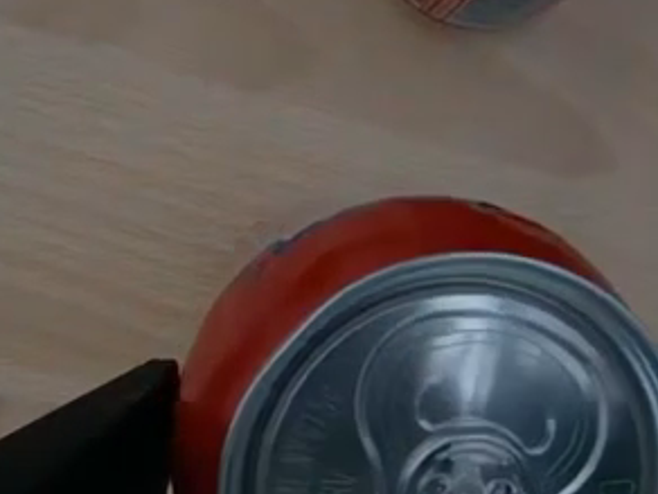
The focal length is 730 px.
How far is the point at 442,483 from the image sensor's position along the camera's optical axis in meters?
0.082

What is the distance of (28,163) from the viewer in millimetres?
190

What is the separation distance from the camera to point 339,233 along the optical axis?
3.52 inches

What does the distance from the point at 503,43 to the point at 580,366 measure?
0.144 metres

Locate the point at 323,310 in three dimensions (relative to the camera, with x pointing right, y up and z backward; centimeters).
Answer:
(-0.1, -0.7, -7.9)

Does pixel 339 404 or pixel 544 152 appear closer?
pixel 339 404

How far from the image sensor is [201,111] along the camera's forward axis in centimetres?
19.6

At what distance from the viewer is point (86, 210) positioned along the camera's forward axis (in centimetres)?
19.2

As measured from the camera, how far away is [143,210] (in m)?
0.194

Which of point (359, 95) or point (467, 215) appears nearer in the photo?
point (467, 215)

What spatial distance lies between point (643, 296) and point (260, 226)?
0.115 metres

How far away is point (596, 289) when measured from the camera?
0.082 meters

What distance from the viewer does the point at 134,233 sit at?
19.4 cm

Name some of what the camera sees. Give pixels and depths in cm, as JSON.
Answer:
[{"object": "orange-red can", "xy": [445, 459], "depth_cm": 8.2}]

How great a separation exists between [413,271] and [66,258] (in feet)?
0.446

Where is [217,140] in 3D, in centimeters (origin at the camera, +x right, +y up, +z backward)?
(-3.0, 2.8, -19.7)

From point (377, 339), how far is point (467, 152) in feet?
0.445
